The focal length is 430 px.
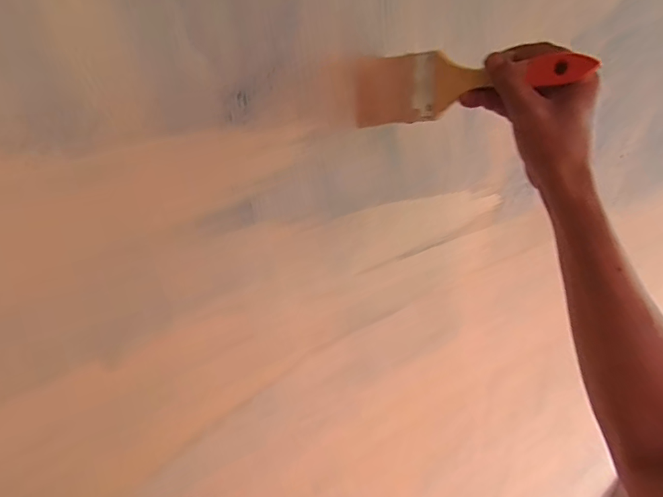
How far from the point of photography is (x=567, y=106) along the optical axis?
0.33 metres

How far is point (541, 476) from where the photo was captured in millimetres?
1075

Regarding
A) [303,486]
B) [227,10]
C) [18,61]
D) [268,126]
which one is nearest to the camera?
[18,61]

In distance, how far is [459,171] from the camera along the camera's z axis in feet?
1.88

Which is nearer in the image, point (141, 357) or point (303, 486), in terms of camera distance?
point (141, 357)

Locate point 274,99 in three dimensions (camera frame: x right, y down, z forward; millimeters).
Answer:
(-52, -136, 388)

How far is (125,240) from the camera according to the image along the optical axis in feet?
1.16

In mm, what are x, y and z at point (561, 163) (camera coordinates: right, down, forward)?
(181, -67, 336)

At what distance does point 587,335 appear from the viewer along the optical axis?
1.236 feet

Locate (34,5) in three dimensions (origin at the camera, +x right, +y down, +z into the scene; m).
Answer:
(-0.193, -0.158, 0.276)

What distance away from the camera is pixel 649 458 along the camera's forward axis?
0.36 metres

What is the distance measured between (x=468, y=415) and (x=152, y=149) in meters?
0.77

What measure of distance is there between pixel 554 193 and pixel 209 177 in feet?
0.97

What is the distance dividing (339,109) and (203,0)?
0.15 metres

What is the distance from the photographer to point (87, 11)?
292mm

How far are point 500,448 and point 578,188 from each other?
76.7 centimetres

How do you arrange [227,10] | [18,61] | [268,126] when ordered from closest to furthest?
[18,61] → [227,10] → [268,126]

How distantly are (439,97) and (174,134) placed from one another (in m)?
0.24

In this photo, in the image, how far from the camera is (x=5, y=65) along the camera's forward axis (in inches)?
11.06

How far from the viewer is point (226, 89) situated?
14.18 inches

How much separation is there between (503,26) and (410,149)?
7.52 inches

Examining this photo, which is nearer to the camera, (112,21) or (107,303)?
(112,21)

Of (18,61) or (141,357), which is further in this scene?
(141,357)
